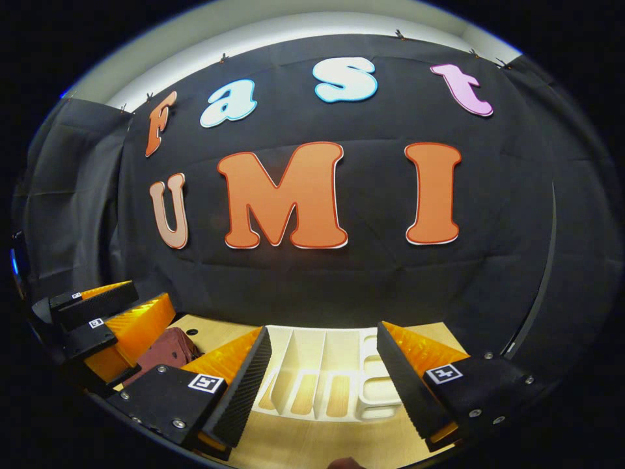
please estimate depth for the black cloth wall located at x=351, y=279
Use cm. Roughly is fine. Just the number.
59
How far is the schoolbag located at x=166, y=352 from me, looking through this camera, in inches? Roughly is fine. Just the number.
16
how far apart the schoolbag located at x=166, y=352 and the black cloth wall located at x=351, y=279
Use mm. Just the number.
621
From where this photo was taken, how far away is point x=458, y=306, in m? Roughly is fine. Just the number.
0.57
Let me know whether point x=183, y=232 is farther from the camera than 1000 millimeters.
Nope.
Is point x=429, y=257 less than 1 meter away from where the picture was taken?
Yep.
